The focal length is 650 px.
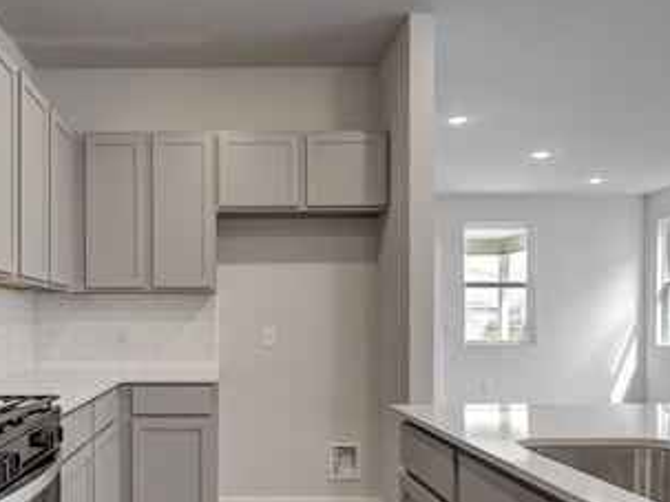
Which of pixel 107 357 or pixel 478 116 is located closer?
pixel 107 357

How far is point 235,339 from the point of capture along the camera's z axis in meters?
3.86

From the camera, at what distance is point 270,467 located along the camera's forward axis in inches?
150

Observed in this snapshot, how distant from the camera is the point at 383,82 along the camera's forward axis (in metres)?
3.97

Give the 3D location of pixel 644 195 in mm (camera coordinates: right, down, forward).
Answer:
(3438, -575, 8506)

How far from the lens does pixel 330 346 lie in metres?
3.94

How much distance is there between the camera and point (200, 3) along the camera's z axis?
10.4ft

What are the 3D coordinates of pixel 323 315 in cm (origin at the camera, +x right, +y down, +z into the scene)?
(-8, 39, 395)

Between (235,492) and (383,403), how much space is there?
3.38ft

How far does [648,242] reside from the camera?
27.6ft

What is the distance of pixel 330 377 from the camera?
3920 millimetres

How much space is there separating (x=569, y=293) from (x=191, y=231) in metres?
5.83

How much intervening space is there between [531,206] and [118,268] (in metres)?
5.93

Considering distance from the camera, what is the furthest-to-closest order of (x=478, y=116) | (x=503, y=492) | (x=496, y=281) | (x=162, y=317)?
(x=496, y=281) > (x=478, y=116) > (x=162, y=317) > (x=503, y=492)

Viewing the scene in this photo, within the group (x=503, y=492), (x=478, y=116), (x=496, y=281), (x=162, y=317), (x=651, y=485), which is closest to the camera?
(x=503, y=492)

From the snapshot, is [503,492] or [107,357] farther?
[107,357]

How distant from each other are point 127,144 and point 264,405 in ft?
5.63

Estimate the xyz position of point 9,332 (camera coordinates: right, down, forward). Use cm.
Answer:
(-169, 42, 312)

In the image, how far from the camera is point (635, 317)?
8373mm

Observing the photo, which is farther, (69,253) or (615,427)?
(69,253)

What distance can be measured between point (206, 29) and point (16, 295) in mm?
1733

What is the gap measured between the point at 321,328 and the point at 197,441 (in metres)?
1.09

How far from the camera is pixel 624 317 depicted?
27.3 feet
